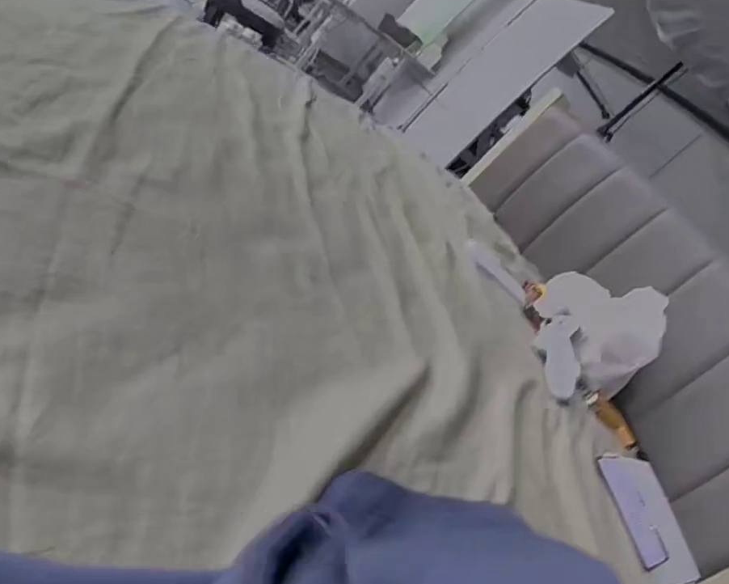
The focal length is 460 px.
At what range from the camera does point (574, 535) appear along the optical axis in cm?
33.2

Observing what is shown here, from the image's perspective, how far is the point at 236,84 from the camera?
1.910 feet

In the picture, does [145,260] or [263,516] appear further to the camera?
[145,260]

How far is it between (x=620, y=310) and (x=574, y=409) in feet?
0.74

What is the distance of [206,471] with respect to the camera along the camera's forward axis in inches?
6.60

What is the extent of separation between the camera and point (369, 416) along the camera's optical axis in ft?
0.85

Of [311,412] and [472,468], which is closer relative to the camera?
[311,412]

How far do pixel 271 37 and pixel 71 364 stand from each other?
4.02m

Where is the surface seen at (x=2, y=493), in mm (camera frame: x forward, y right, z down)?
(107, -119, 55)

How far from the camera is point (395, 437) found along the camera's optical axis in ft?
0.89

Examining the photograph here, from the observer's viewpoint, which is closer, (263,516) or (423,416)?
(263,516)

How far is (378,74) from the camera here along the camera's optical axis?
4.40 meters

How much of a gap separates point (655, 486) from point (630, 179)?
652 mm

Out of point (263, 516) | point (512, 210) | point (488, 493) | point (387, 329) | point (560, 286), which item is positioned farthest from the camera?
point (512, 210)

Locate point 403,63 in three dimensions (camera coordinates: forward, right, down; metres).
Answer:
(3.950, 0.328, -2.119)

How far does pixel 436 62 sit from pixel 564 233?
3.10 meters

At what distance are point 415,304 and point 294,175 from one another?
18.1 centimetres

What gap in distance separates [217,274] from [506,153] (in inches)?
43.65

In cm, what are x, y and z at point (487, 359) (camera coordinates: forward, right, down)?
(46.2, 12.8, 6.7)

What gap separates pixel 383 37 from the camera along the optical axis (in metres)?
3.46

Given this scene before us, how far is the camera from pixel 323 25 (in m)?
4.40

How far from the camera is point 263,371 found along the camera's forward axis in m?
0.23

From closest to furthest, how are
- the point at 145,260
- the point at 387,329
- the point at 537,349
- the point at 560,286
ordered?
the point at 145,260
the point at 387,329
the point at 537,349
the point at 560,286
